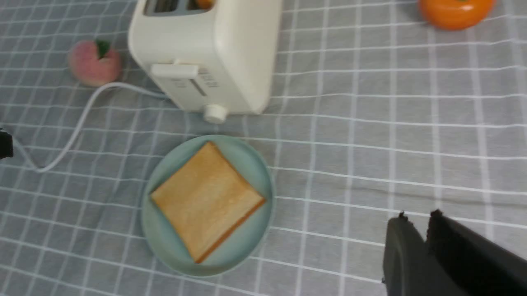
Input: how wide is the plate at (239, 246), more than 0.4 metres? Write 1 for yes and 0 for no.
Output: 0
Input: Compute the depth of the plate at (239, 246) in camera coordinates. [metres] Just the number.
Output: 0.465
